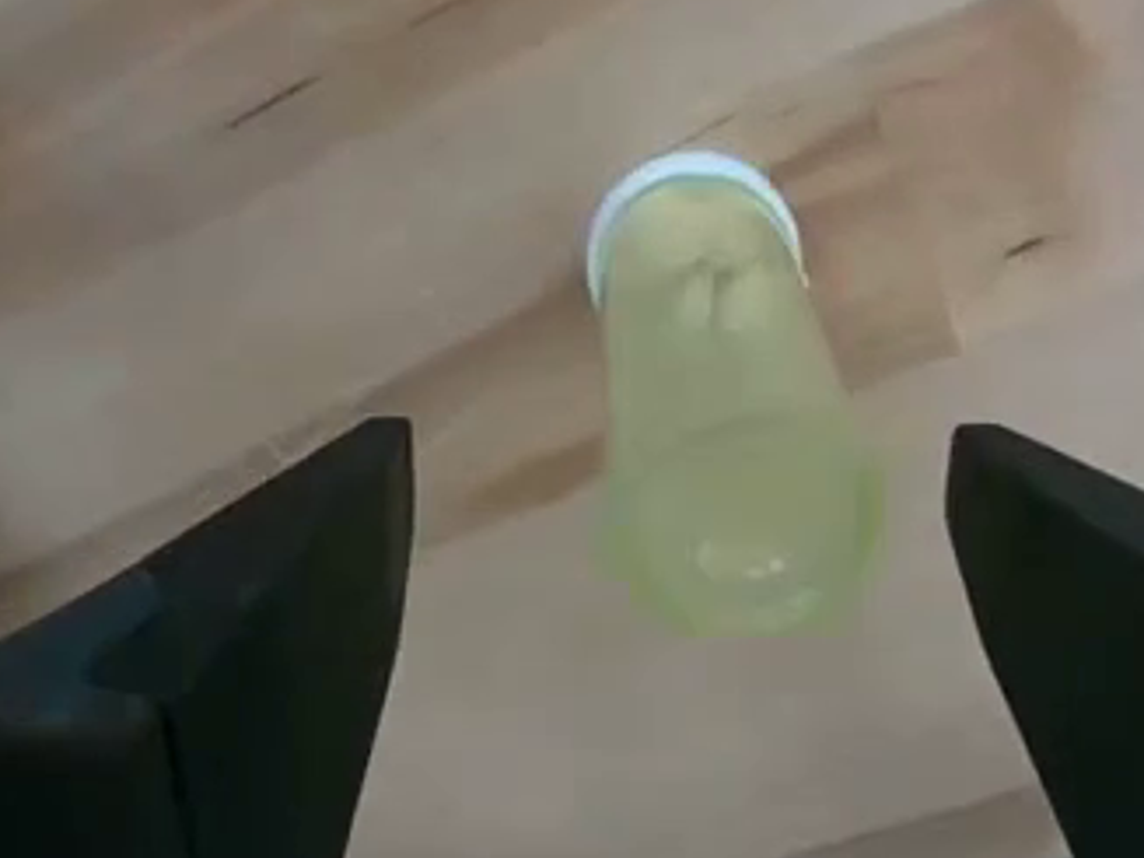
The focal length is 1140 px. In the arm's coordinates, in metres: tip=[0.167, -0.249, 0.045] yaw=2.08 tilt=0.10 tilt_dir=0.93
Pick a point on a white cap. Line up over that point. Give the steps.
White cap: pixel (694, 166)
Spot straight below the gripper: (688, 467)
Gap right in the picture ≈ 0.006 m
Gap up in the picture ≈ 0.015 m
Picture right, in the arm's axes = (cos(yaw), sin(yaw)) = (cos(2.08), sin(2.08)) = (-0.487, 0.873)
Picture up, in the arm's axes = (-sin(yaw), cos(yaw)) = (-0.873, -0.487)
Move = gap right × picture right + gap up × picture up = 0.006 × (-0.487, 0.873) + 0.015 × (-0.873, -0.487) = (-0.016, -0.002) m
Goal = tip + move = (0.167, -0.249) + (-0.016, -0.002) = (0.151, -0.251) m
Distance to move = √((-0.016)² + (-0.002)²) = 0.016 m
Already lined up (within 0.02 m)? 0.016 < 0.02, so yes
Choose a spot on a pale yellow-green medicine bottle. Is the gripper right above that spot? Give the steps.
Pale yellow-green medicine bottle: pixel (739, 464)
Spot straight below the gripper: (688, 467)
Gap right in the picture ≈ 0.003 m
Gap up in the picture ≈ 0.009 m
Picture right, in the arm's axes = (cos(yaw), sin(yaw)) = (cos(2.08), sin(2.08)) = (-0.487, 0.873)
Picture up, in the arm's axes = (-sin(yaw), cos(yaw)) = (-0.873, -0.487)
Move = gap right × picture right + gap up × picture up = 0.003 × (-0.487, 0.873) + 0.009 × (-0.873, -0.487) = (-0.009, -0.002) m
Goal = tip + move = (0.167, -0.249) + (-0.009, -0.002) = (0.158, -0.251) m
Distance to move = √((-0.009)² + (-0.002)²) = 0.009 m
Lined up (within 0.02 m)? 0.009 < 0.02, so yes
